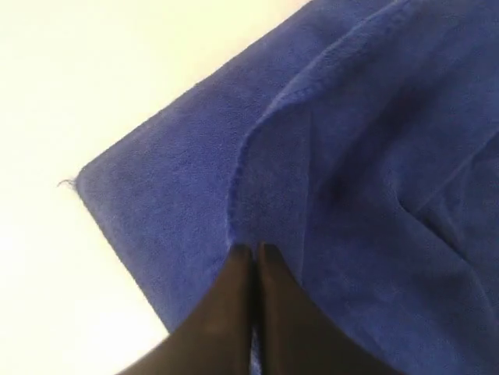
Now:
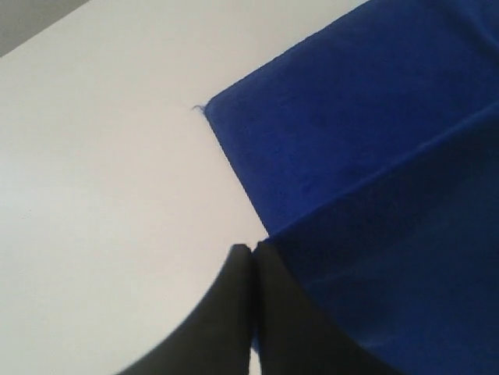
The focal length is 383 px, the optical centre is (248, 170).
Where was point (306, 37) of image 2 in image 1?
[192, 83]
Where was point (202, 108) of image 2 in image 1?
[71, 182]
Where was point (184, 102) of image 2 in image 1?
[47, 176]
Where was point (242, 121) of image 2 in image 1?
[127, 196]
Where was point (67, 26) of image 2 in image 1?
out of view
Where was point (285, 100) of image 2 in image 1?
[177, 164]
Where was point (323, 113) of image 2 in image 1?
[224, 179]
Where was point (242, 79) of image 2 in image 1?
[121, 140]
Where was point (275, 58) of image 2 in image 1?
[158, 110]
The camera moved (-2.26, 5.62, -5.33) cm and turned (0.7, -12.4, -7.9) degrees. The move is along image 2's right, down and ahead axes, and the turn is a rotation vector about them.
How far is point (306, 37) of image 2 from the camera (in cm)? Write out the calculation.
In image 1: (192, 83)
Lens distortion: small
With the camera's turn undone = (192, 83) rotated by (-0.7, 12.4, 7.9) degrees = (287, 87)
Parallax in y = 87 − 37 = 50 px
Pixels from centre = 87 − 170 = -83 px
Depth = (focal length × move down − pixels from centre × move ahead) ÷ parallax = (383 × 5.62 − (-83) × (-5.33)) ÷ 50 = (2152.46 − 442.39) ÷ 50 = 1710.07 ÷ 50 = 34.2 cm
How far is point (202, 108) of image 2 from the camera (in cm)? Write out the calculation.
In image 1: (71, 182)
Lens distortion: small
With the camera's turn undone = (71, 182) rotated by (-0.7, 12.4, 7.9) degrees = (163, 168)
Parallax in y = 168 − 108 = 60 px
Pixels from centre = 168 − 170 = -2 px
Depth = (focal length × move down − pixels from centre × move ahead) ÷ parallax = (383 × 5.62 − (-2) × (-5.33)) ÷ 60 = (2152.46 − 10.66) ÷ 60 = 2141.8 ÷ 60 = 35.7 cm
